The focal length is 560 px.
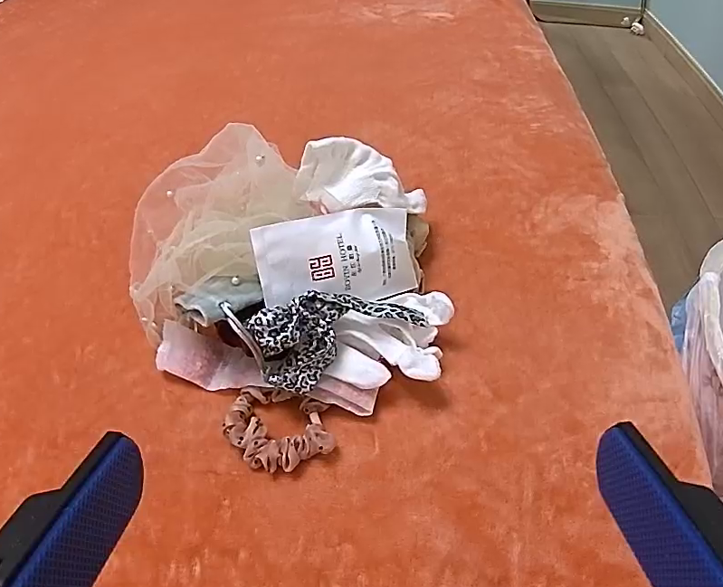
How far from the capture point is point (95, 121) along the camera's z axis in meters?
0.665

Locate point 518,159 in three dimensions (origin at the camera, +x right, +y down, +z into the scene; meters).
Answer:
(0.157, -0.133, 0.533)

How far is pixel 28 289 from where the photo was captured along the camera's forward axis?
1.538 ft

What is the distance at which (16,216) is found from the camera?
1.795 ft

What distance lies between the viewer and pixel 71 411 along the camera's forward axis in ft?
1.246

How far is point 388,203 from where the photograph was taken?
0.405m

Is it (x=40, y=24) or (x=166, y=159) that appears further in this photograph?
(x=40, y=24)

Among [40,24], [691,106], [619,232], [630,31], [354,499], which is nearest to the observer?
[354,499]

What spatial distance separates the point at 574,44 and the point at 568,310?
5.654 feet

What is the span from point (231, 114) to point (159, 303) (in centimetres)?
33.4

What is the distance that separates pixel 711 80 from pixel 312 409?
1.750 meters

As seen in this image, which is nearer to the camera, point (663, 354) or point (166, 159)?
point (663, 354)

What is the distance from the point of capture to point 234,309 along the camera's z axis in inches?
13.89

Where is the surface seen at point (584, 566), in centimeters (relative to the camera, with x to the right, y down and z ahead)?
(13.1, 16.3, 28.4)

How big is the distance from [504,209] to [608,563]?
12.39 inches

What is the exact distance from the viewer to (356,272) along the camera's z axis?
37.8cm

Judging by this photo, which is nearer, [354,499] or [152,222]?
[354,499]

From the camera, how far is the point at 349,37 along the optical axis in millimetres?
748

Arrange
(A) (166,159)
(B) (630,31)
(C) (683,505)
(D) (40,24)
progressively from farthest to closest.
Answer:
1. (B) (630,31)
2. (D) (40,24)
3. (A) (166,159)
4. (C) (683,505)

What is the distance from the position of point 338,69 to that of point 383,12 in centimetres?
20.8

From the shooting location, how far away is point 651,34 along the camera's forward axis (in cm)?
177.7

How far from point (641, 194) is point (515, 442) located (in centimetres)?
110.1

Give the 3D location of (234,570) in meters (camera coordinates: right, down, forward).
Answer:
(-0.076, 0.167, 0.300)
